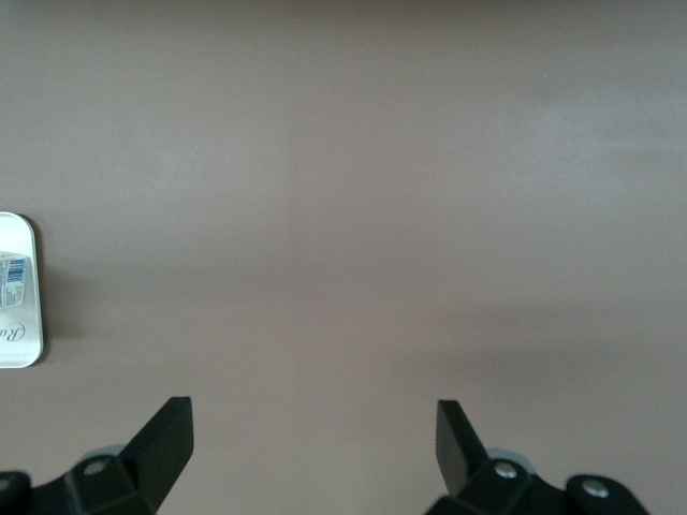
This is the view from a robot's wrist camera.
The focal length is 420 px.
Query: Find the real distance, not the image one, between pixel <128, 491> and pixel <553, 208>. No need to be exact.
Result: 60 centimetres.
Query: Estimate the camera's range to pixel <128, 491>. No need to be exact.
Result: 10 centimetres.
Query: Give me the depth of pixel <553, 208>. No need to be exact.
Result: 58 centimetres.
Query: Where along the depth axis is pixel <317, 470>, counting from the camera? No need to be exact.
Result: 61 centimetres.
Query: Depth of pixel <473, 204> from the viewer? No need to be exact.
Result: 58 centimetres.
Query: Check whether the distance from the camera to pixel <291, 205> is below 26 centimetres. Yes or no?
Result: No.
